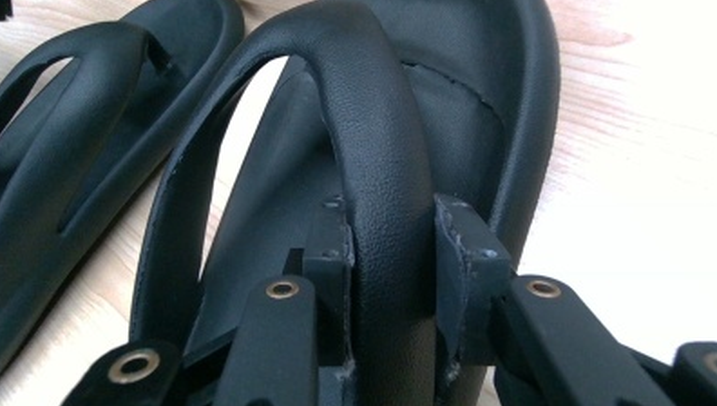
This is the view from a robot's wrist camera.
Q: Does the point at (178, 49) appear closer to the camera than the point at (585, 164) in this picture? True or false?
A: False.
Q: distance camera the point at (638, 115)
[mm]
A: 159
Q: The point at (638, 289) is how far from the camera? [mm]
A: 138
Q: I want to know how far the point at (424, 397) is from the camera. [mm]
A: 82
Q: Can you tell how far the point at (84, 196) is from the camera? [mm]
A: 198
